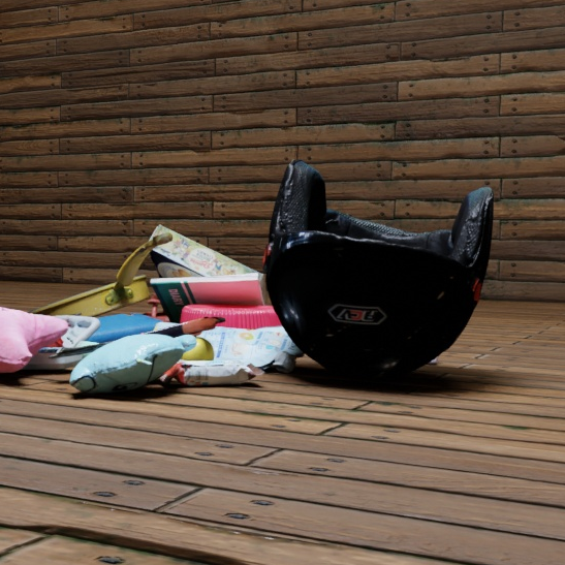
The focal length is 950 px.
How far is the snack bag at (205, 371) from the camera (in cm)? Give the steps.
Edge pixels: (164, 372), (263, 373)
Real span across the view: about 10.1 cm
Apparent span = sqrt((263 - 164)^2 + (373 - 372)^2) = 99 px
Depth = focal length * real span / apparent span = 950 * 10.1 / 99 = 96.9 cm
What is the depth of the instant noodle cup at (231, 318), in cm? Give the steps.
Edge pixels: (180, 315), (278, 317)
Real span across the view: about 13.3 cm
Apparent span = sqrt((278 - 180)^2 + (317 - 315)^2) = 98 px
Depth = focal length * real span / apparent span = 950 * 13.3 / 98 = 128.9 cm
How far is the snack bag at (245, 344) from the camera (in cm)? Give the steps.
Edge pixels: (210, 345), (300, 350)
Real span across the view: about 10.8 cm
Apparent span = sqrt((300 - 210)^2 + (350 - 345)^2) = 90 px
Depth = focal length * real span / apparent span = 950 * 10.8 / 90 = 114.0 cm
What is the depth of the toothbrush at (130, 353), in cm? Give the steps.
Edge pixels: (79, 364), (194, 338)
Real span across the view: about 13.5 cm
Apparent span = sqrt((194 - 79)^2 + (364 - 338)^2) = 118 px
Depth = focal length * real span / apparent span = 950 * 13.5 / 118 = 108.7 cm
